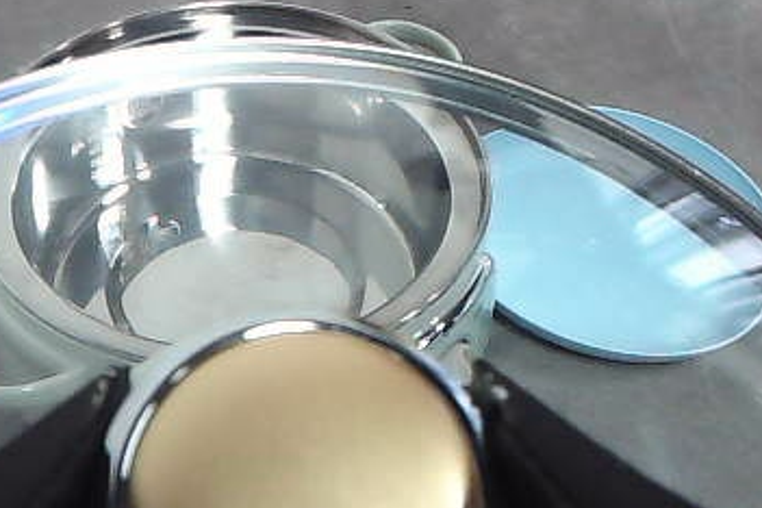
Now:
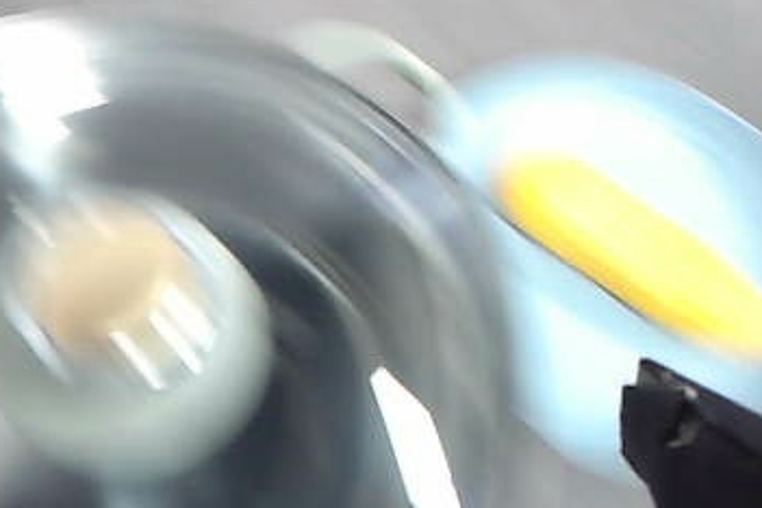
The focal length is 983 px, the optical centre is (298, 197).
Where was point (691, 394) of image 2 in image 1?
on the gripper
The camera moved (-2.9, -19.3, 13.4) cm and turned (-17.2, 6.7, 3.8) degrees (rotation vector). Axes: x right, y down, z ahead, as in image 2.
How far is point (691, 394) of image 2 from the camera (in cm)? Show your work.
In image 1: it moves with the camera, so can't triangulate
Depth by eye ≈ 11.8 cm
